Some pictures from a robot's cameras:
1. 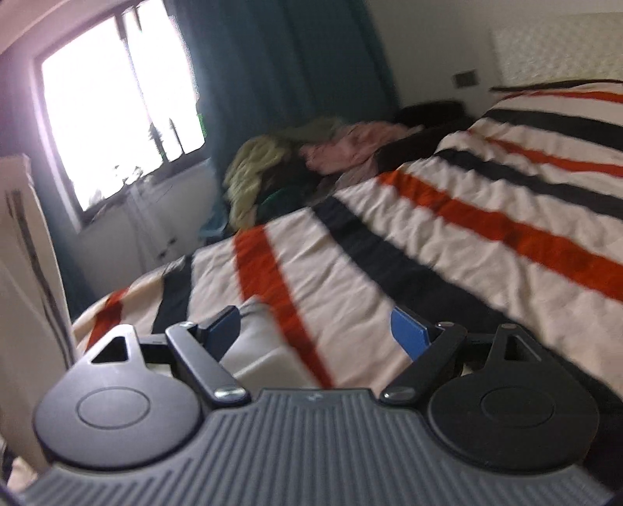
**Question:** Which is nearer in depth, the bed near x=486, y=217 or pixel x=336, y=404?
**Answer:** Pixel x=336, y=404

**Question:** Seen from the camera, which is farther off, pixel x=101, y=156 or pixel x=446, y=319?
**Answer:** Pixel x=101, y=156

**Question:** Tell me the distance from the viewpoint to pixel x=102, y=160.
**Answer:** 5.0 ft

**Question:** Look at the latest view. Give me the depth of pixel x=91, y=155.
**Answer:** 4.9 ft

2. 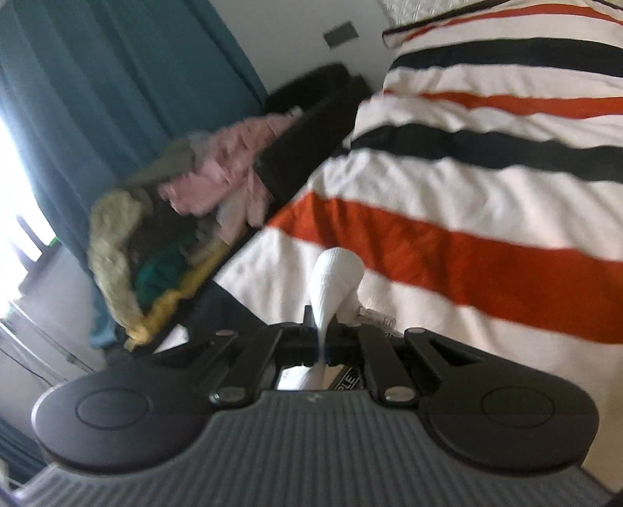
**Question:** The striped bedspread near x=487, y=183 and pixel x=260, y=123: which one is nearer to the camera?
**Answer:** The striped bedspread near x=487, y=183

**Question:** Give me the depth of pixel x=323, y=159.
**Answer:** 3.2 ft

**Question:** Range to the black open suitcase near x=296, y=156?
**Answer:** 3.0 ft

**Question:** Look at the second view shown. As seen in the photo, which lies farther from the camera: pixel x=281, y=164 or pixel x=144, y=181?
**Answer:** Pixel x=144, y=181

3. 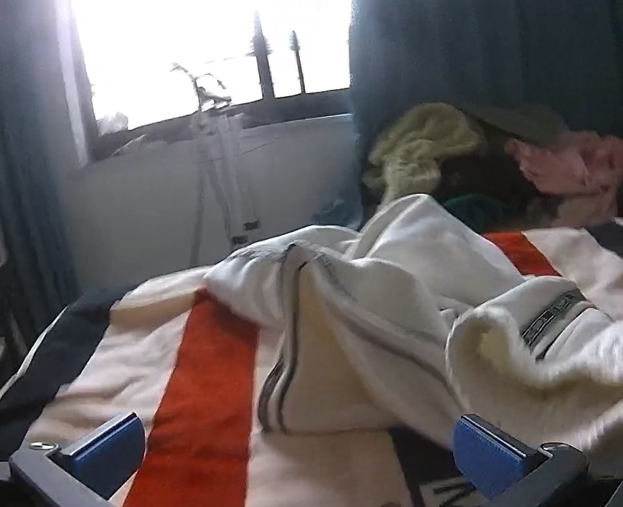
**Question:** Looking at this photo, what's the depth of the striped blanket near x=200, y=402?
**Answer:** 1.4 ft

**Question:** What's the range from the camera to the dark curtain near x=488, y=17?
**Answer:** 5.4 ft

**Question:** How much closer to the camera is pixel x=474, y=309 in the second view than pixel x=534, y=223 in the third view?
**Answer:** 3.6 ft

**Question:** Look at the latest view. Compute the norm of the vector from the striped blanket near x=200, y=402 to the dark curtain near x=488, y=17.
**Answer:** 6.0 ft

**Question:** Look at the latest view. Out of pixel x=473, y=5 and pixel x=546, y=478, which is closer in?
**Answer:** Pixel x=546, y=478

